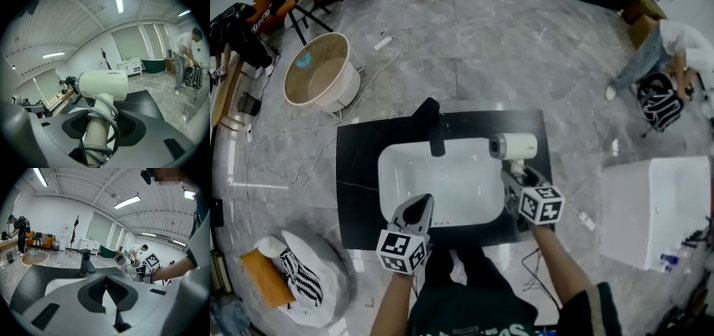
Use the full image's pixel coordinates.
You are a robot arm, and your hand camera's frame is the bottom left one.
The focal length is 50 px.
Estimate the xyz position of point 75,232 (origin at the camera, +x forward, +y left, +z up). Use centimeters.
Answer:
(223.2, 152.2, 101.4)

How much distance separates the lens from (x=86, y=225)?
239.0 cm

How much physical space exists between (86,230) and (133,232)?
4.097 meters

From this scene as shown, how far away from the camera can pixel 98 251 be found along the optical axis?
10.354ft

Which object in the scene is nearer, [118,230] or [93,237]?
[93,237]

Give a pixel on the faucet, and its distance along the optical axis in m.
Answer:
[85,262], 0.257 m

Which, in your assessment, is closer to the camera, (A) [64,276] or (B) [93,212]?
(A) [64,276]

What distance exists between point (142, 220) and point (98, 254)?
332.4cm

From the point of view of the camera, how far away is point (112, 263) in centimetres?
250.5

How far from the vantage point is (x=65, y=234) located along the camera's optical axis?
1.810 metres

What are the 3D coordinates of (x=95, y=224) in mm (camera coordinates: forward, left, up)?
(2630, 537, 1621)

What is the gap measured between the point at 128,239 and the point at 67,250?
4.617 meters

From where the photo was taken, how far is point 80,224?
221.7 cm

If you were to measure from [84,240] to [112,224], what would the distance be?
2230mm

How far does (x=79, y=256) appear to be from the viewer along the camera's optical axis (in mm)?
2071

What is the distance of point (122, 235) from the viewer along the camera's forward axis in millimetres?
3718

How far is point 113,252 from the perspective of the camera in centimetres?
308.5

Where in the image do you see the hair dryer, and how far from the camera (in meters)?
[121, 259], 0.280 meters

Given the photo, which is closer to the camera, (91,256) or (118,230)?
(91,256)
